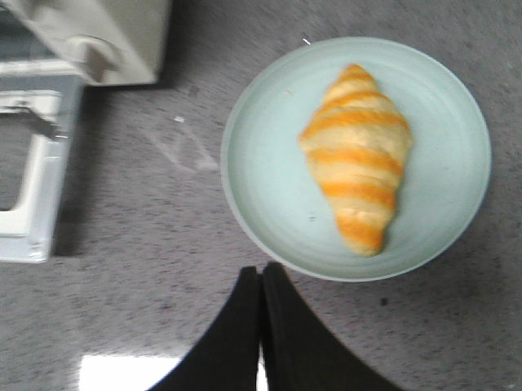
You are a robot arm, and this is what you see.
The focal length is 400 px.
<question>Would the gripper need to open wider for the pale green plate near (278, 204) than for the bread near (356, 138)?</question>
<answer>yes</answer>
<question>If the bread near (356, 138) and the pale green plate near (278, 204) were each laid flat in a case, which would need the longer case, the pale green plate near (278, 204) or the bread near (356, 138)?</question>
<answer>the pale green plate</answer>
